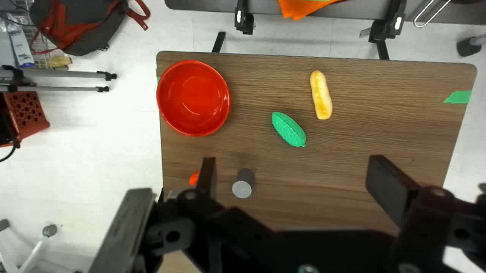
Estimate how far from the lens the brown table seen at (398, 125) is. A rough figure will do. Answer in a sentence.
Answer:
The brown table seen at (398, 125) sits about 23 inches away.
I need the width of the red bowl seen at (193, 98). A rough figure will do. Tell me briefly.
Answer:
The red bowl seen at (193, 98): about 6 inches.
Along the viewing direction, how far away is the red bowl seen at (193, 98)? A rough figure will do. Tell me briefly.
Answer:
25 inches or so.
